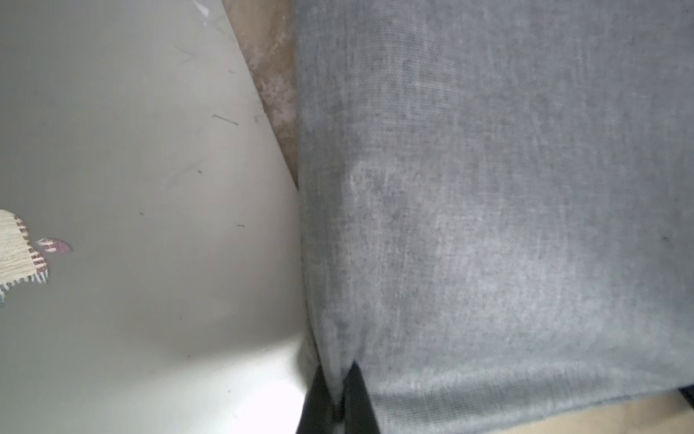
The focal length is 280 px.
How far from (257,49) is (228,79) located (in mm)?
21

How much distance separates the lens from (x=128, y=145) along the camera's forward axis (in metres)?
0.103

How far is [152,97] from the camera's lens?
0.341 ft

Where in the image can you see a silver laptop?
[126,150]

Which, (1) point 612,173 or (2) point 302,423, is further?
(1) point 612,173

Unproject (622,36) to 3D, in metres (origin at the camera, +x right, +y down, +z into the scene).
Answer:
(0.111, -0.068, 0.115)

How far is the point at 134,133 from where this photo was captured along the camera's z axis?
4.07 inches

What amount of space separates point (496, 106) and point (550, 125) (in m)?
0.024

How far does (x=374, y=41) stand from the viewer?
3.70 inches

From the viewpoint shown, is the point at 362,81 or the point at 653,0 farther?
the point at 653,0

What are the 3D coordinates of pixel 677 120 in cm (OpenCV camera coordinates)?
(14.1, -3.8, 12.1)

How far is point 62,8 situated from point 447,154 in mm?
139

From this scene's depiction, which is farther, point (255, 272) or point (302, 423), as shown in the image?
point (255, 272)

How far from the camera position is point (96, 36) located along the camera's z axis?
100 millimetres

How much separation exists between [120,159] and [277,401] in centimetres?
10.7

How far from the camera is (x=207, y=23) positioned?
0.107 meters

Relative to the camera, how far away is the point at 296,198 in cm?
11.4

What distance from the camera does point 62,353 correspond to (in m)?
0.101
